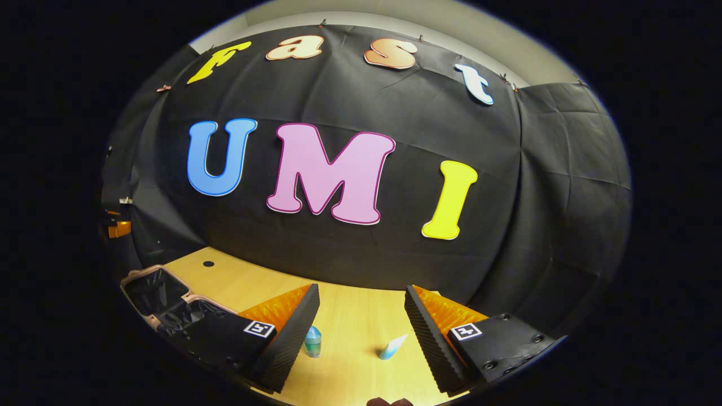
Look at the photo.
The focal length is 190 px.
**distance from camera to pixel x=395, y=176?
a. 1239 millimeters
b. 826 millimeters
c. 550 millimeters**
c. 550 millimeters

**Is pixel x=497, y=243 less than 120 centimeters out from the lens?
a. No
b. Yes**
b. Yes

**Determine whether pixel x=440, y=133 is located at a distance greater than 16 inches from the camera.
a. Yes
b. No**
a. Yes

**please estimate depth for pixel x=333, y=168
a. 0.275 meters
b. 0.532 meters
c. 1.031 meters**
b. 0.532 meters

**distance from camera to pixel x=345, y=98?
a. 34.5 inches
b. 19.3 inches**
b. 19.3 inches

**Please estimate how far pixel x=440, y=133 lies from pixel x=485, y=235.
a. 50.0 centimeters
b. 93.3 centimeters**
a. 50.0 centimeters

